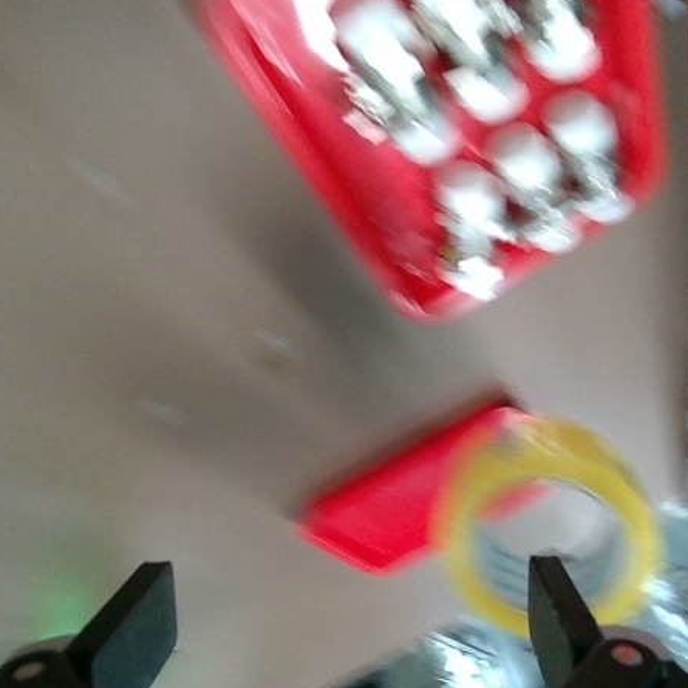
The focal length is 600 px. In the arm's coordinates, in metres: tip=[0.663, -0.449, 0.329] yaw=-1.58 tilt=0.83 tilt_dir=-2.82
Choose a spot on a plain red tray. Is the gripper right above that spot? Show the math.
Plain red tray: pixel (262, 13)
Going straight down, the gripper lands at: (194, 65)
Gap right in the image ≈ 0.046 m
Gap up in the image ≈ 0.025 m
Image right, in the arm's axes = (cos(yaw), sin(yaw)) = (cos(-1.58), sin(-1.58)) = (-0.009, -1.000)
Image up, in the arm's axes = (-sin(yaw), cos(yaw)) = (1.000, -0.009)
Move = gap right × image right + gap up × image up = 0.046 × (-0.009, -1.000) + 0.025 × (1.000, -0.009) = (0.025, -0.046) m
New position = tip + move = (0.663, -0.449) + (0.025, -0.046) = (0.688, -0.495) m
Length of the move = √(0.025² + (-0.046)²) = 0.052 m
Lined up (within 0.02 m)? 0.052 ≥ 0.02, so no
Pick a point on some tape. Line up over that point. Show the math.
Tape: pixel (558, 452)
Going straight down, the gripper lands at: (194, 65)
Gap right in the image ≈ 0.121 m
Gap up in the image ≈ -0.104 m
Image right, in the arm's axes = (cos(yaw), sin(yaw)) = (cos(-1.58), sin(-1.58)) = (-0.009, -1.000)
Image up, in the arm's axes = (-sin(yaw), cos(yaw)) = (1.000, -0.009)
Move = gap right × image right + gap up × image up = 0.121 × (-0.009, -1.000) + (-0.104) × (1.000, -0.009) = (-0.105, -0.120) m
New position = tip + move = (0.663, -0.449) + (-0.105, -0.120) = (0.558, -0.569) m
Length of the move = √((-0.105)² + (-0.120)²) = 0.159 m
Lined up before the move (within 0.02 m)? 0.159 ≥ 0.02, so no
